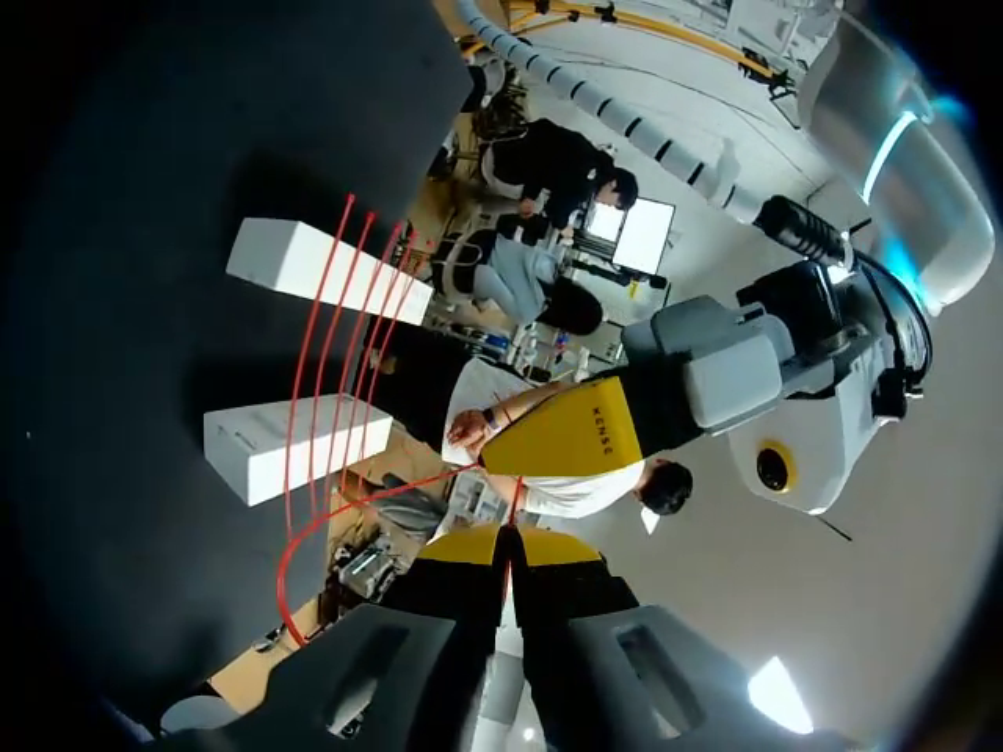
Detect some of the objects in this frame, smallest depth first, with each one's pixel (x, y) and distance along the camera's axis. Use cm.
white rectangular box: [282, 256]; 21.0 cm
white rectangular box: [245, 445]; 24.5 cm

